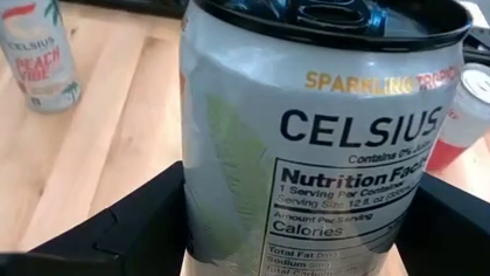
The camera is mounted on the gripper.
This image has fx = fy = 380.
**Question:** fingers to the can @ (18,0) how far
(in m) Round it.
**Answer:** about 0.29 m

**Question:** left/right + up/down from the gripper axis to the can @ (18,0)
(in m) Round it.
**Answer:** left 0.20 m; up 0.03 m

